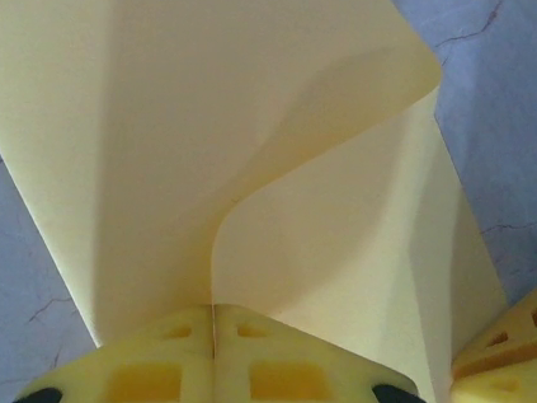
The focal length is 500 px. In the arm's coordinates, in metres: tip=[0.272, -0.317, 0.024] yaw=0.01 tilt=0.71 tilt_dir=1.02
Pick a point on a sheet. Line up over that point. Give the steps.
Sheet: pixel (192, 68)
Spot straight below the gripper: (203, 328)
Offset right in the image ≈ -0.002 m
Offset up in the image ≈ 0.052 m
Image right, in the arm's axes = (cos(yaw), sin(yaw)) = (cos(0.01), sin(0.01)) = (1.000, 0.010)
Image up, in the arm's axes = (-sin(yaw), cos(yaw)) = (-0.010, 1.000)
Move = offset right × image right + offset up × image up = -0.002 × (1.000, 0.010) + 0.052 × (-0.010, 1.000) = (-0.003, 0.052) m
New position = tip + move = (0.272, -0.317) + (-0.003, 0.052) = (0.269, -0.265) m
Distance to move = √((-0.003)² + 0.052²) = 0.052 m
Already lined up (within 0.02 m)? 0.052 ≥ 0.02, so no
